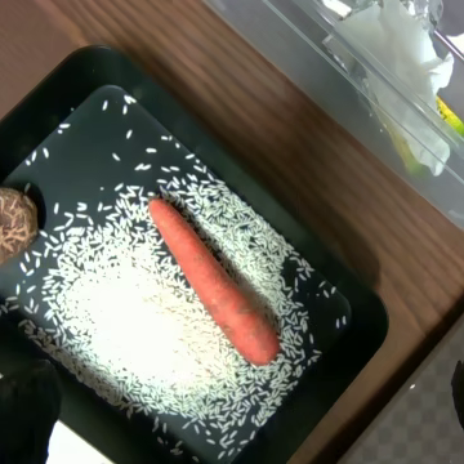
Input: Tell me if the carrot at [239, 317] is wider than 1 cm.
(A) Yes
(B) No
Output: A
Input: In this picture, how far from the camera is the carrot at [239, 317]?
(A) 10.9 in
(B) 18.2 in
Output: A
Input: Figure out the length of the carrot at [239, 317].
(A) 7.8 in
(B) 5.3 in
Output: B
